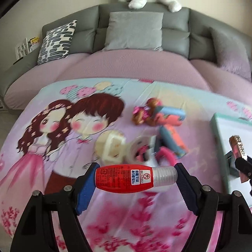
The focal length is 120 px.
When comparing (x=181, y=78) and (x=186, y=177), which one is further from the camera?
(x=181, y=78)

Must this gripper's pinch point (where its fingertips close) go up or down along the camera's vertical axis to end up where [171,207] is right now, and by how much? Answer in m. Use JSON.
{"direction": "down", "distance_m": 0.087}

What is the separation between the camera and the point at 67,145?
233 mm

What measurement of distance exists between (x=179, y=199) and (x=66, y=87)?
1.541 ft

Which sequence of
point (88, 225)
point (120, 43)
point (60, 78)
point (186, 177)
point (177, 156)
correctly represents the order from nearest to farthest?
point (186, 177) < point (88, 225) < point (177, 156) < point (60, 78) < point (120, 43)

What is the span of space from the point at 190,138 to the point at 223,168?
10.0cm

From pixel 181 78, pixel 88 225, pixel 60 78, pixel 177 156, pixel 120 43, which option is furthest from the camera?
pixel 120 43

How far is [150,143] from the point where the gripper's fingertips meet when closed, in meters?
0.035

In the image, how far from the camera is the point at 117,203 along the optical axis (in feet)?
0.525

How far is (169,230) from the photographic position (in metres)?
0.120

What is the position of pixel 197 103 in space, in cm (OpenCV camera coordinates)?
(20.6, -6.9, 30.0)

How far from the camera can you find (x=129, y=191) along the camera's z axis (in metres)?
0.092

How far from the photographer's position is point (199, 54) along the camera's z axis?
0.693 metres

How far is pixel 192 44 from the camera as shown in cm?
68.6

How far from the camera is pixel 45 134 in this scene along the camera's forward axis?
25.2 centimetres

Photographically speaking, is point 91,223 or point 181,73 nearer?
point 91,223

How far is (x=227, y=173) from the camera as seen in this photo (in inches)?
5.56

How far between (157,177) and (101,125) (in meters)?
0.192

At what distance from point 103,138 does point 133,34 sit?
2.474 ft

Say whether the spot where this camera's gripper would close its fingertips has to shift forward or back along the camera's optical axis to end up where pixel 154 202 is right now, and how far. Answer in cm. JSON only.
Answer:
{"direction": "forward", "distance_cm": 3.0}

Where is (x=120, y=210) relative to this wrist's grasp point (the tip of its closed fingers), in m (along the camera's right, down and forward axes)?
(-0.022, 0.087, 0.024)

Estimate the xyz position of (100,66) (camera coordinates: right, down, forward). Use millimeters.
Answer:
(-126, -282, 510)

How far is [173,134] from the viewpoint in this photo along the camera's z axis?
214 millimetres

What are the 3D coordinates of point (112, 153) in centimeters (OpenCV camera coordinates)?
(-2.2, 4.7, 19.7)

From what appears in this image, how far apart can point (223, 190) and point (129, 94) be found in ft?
1.077

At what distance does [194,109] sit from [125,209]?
0.961ft

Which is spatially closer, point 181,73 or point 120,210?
point 120,210
